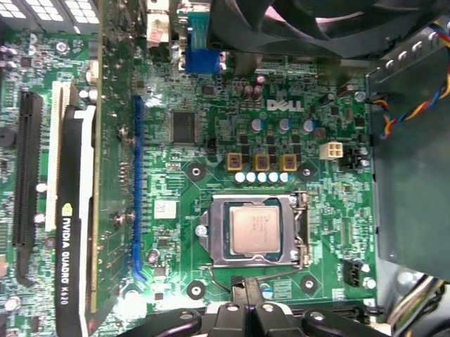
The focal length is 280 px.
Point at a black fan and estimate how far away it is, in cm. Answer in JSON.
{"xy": [363, 29], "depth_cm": 13.2}
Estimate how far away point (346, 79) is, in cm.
19.4
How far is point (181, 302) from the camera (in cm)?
17.3
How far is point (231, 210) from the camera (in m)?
0.18
